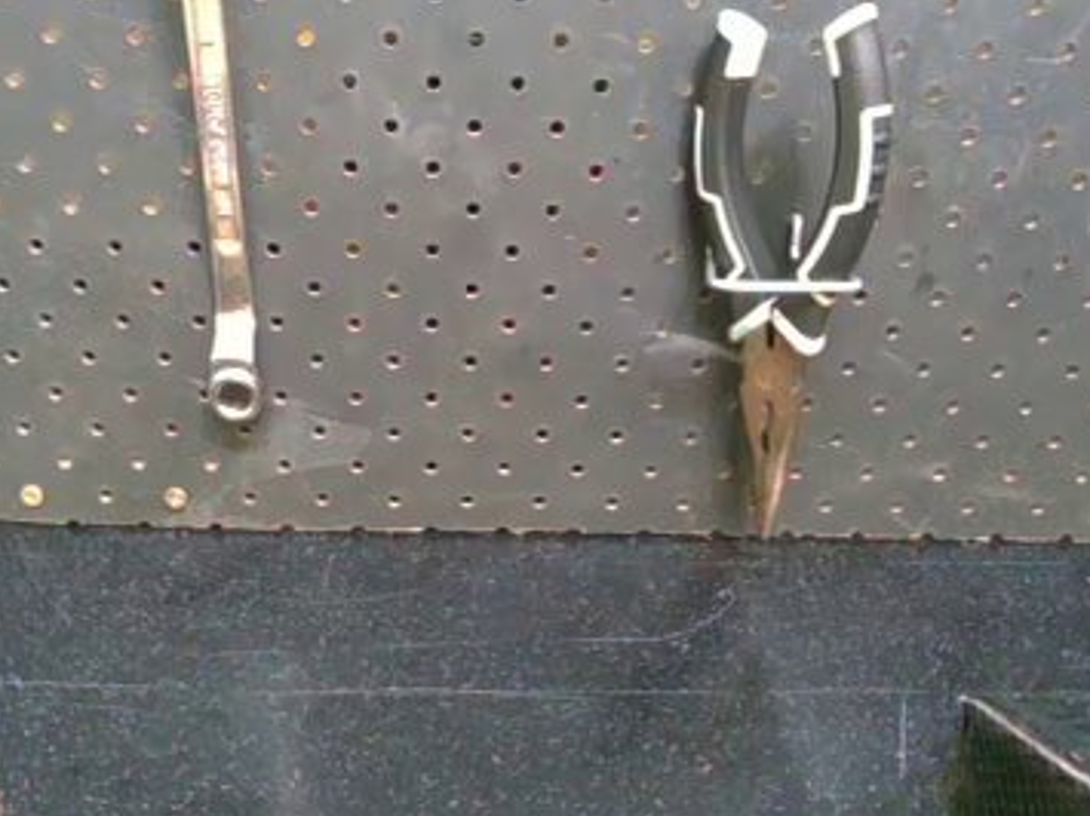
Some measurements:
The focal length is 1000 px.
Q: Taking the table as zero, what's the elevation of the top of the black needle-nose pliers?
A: 7.0 inches.
